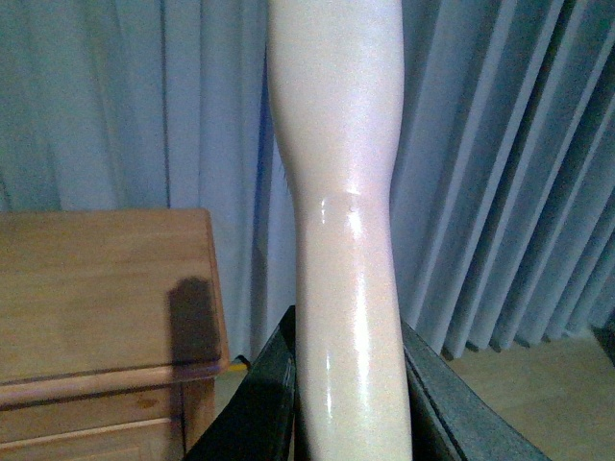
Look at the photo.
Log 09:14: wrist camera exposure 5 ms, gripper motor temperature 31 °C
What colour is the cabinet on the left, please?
Brown
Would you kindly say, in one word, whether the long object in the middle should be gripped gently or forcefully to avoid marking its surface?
Gently
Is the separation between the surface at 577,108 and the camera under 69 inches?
Yes
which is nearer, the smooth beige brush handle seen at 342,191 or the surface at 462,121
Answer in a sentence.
The smooth beige brush handle seen at 342,191 is the nearer one.
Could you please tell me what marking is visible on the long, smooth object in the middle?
A small red marking
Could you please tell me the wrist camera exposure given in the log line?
The wrist camera exposure is 5 ms.
